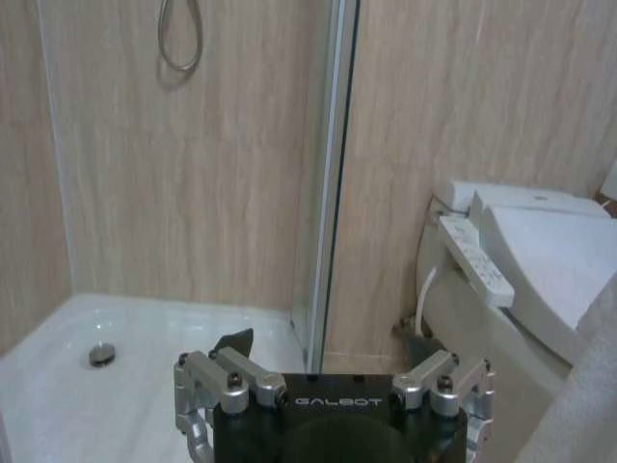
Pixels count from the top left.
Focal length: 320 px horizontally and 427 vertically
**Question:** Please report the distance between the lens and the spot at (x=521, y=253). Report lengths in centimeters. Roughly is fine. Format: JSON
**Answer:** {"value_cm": 75}

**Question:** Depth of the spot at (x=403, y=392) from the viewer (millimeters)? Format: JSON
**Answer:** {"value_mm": 138}

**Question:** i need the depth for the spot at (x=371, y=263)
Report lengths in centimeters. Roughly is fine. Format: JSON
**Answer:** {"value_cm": 118}

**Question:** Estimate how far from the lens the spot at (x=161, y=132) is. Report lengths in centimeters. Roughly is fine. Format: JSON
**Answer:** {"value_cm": 101}

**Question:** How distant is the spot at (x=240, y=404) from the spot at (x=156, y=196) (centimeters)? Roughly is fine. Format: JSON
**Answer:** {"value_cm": 106}

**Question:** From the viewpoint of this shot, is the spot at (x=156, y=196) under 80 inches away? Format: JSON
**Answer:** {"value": true}

